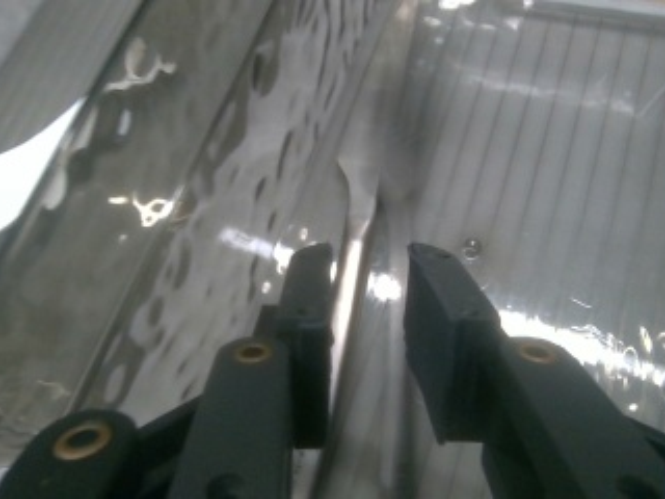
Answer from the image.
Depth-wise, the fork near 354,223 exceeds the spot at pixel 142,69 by 0.041 meters.
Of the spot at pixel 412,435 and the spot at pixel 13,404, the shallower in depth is the spot at pixel 13,404.
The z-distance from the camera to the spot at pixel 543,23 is 0.202 meters.
